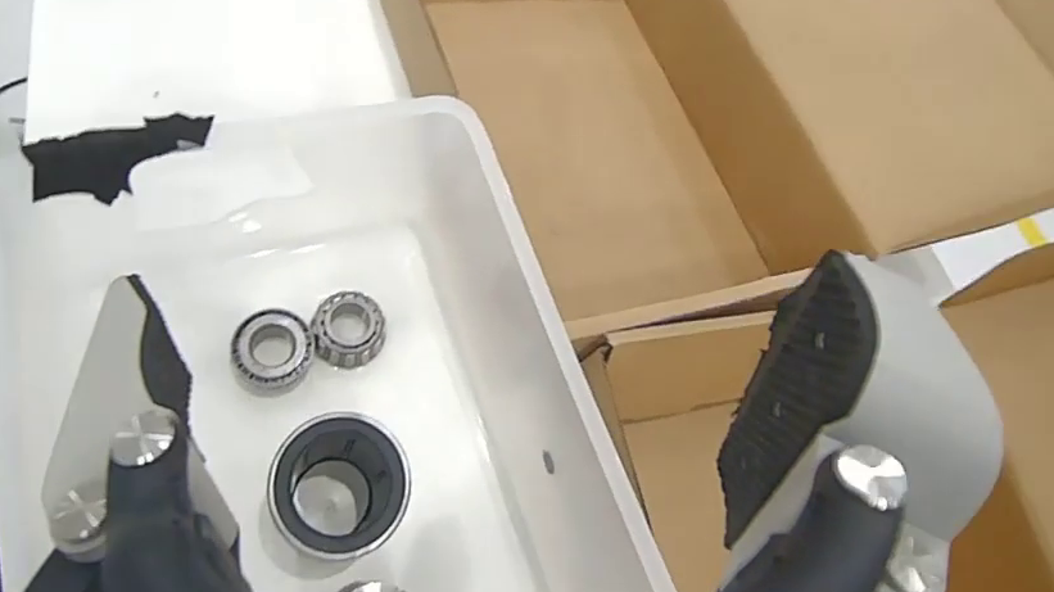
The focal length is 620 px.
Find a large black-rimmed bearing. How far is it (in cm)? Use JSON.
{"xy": [338, 488], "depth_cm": 28.8}
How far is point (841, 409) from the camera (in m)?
0.080
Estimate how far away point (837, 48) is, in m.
0.399
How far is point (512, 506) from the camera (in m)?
0.297
